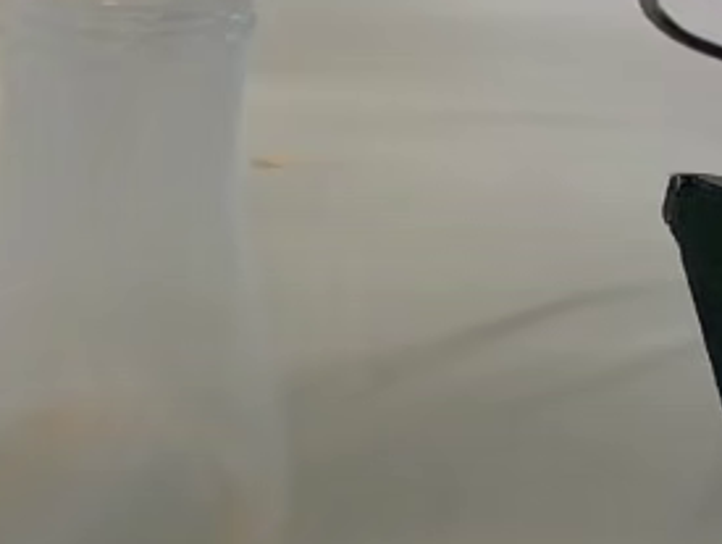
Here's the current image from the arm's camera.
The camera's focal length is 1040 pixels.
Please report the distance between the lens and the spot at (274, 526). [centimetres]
The depth is 24.4 centimetres.
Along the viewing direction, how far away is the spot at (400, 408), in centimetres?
29.3 centimetres from the camera.
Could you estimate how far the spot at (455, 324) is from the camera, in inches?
Its depth is about 13.1 inches.
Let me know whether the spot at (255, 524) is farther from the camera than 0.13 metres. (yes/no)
Yes
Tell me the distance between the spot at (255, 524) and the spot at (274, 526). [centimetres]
About 0.4 centimetres, straight-line.
